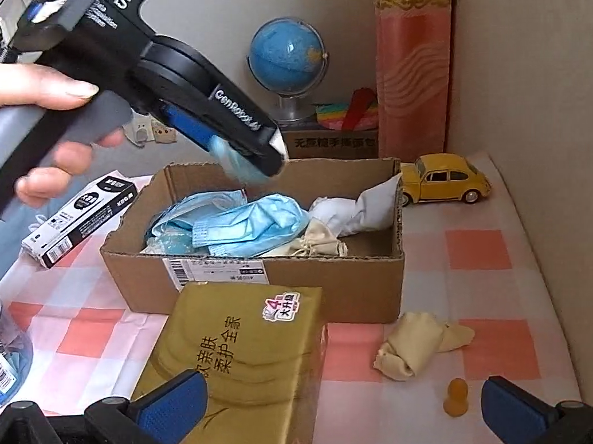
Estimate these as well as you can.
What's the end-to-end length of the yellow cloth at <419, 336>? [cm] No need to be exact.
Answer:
5 cm
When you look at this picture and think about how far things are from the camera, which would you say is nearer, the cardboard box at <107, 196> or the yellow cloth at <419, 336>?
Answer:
the yellow cloth
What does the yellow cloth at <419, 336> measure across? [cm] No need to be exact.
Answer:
3 cm
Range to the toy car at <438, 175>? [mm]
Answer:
418 mm
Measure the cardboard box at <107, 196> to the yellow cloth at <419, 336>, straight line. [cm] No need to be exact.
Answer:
41 cm
